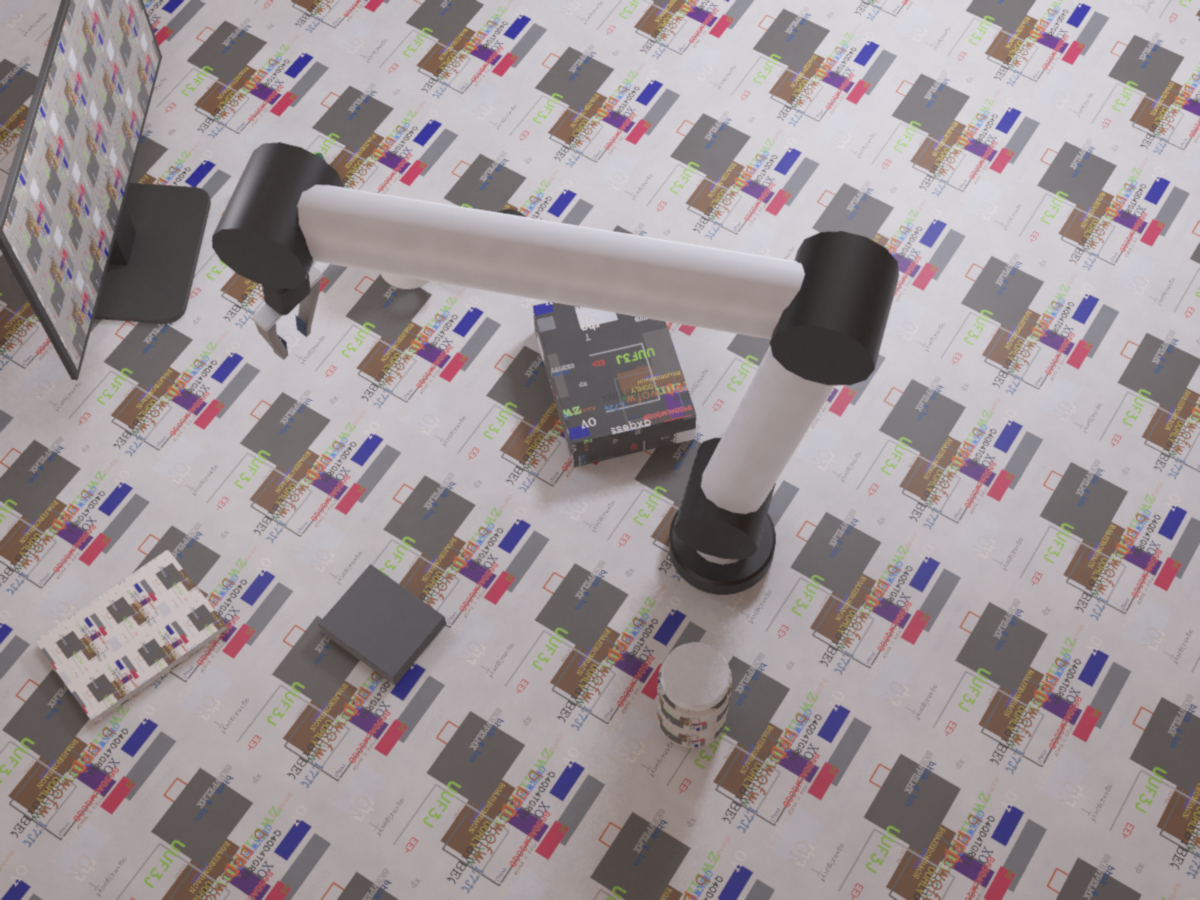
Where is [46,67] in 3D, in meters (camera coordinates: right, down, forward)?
(-0.634, -0.438, 2.040)

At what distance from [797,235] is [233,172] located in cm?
78.9

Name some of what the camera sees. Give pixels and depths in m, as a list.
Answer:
- box [382,624]: 2.139 m

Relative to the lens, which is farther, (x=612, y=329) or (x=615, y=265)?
(x=612, y=329)

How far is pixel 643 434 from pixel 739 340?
214 millimetres

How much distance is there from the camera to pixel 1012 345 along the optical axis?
2.340 m

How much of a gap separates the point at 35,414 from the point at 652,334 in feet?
2.645

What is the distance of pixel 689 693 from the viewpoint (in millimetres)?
1975

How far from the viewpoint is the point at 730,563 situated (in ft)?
7.089

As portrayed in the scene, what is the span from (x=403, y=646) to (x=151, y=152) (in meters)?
0.852

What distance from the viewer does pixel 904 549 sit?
7.234 feet

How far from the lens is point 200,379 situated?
233.1 cm

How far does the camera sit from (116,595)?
85.46 inches

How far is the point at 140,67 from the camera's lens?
236.5cm

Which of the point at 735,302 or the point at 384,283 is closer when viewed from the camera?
the point at 735,302

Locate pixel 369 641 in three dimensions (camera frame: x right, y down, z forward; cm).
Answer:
(-27.6, 22.9, 212.9)

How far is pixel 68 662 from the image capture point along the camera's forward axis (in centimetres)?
213.1
